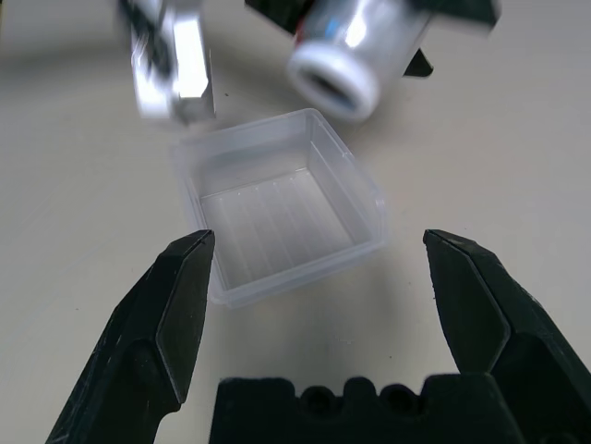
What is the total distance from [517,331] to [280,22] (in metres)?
0.196

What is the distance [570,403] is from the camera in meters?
0.066

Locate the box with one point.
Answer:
[282,199]

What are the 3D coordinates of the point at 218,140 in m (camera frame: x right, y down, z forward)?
(-0.044, -0.050, 0.218)

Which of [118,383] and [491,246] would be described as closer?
[118,383]

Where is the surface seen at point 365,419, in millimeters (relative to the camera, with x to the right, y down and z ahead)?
(12, 32, 58)

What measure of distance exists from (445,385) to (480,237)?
180 mm

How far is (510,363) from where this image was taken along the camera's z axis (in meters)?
0.079

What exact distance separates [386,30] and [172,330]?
0.531ft

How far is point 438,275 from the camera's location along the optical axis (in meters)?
0.114

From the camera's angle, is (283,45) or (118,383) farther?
(283,45)

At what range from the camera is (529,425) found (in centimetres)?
7.5

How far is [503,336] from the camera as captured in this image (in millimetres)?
78

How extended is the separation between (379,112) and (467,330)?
222 mm

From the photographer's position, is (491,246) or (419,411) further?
(491,246)

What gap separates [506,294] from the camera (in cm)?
8.6

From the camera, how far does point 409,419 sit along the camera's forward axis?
58mm

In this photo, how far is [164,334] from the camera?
7.7 cm
